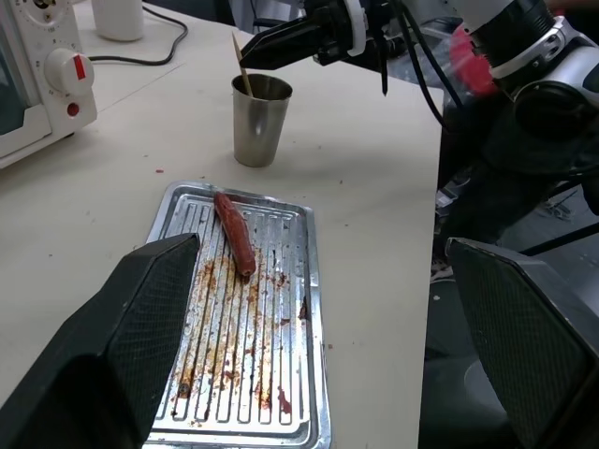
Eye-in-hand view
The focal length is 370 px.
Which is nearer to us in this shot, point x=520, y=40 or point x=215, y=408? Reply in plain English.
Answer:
Point x=215, y=408, it seems.
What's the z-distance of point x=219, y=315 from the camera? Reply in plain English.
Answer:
It's roughly 269 mm from the lens.
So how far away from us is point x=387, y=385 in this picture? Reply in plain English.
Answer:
Roughly 257 mm from the viewpoint.
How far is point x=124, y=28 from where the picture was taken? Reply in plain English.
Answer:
Around 583 mm.
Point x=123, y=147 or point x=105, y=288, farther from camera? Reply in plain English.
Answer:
Point x=123, y=147, by depth.
